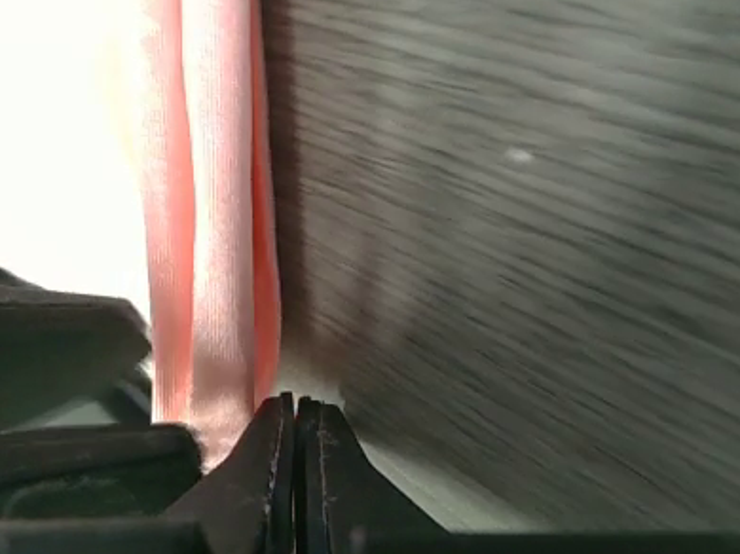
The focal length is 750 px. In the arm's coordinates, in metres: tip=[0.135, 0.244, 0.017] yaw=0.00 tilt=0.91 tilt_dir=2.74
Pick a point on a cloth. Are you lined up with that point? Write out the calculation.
Cloth: at (190, 55)
Where the gripper would land if lowered vertically: (326, 409)
Gap right in the picture ≈ -0.025 m
Gap up in the picture ≈ 0.067 m
Picture right, in the arm's axes = (cos(yaw), sin(yaw)) = (cos(0.00), sin(0.00)) = (1.000, 0.000)
Picture up, in the arm's axes = (-sin(yaw), cos(yaw)) = (0.000, 1.000)
Move = gap right · picture right + gap up · picture up = -0.025 · (1.000, 0.000) + 0.067 · (0.000, 1.000) = (-0.025, 0.067) m
New position = tip + move = (0.135, 0.244) + (-0.025, 0.067) = (0.110, 0.311) m
Distance to move = √((-0.025)² + 0.067²) = 0.072 m
Lined up (within 0.02 m)? 0.072 ≥ 0.02, so no
